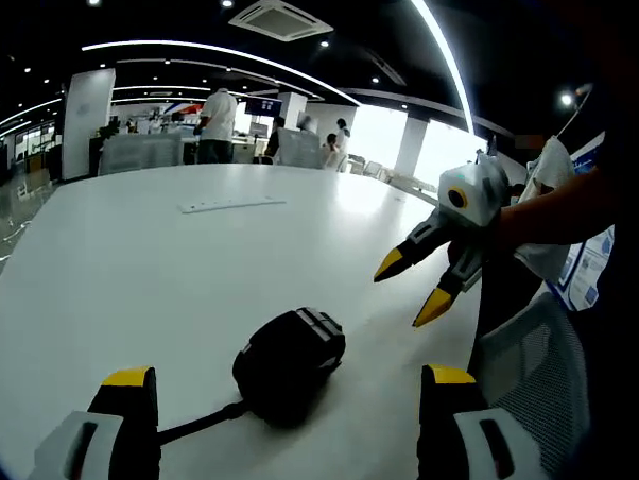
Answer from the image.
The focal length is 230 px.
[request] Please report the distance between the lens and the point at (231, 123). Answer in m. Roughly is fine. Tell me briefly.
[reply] 2.7 m.
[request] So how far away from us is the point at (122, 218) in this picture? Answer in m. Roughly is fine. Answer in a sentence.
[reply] It's about 0.3 m away.
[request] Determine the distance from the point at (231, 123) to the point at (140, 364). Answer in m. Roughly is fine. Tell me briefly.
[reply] Estimated: 3.3 m.
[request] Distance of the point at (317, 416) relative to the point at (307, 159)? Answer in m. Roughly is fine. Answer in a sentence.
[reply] It's about 1.7 m.
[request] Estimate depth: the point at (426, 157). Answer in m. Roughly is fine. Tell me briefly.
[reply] About 5.1 m.
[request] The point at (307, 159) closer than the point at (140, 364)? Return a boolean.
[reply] False
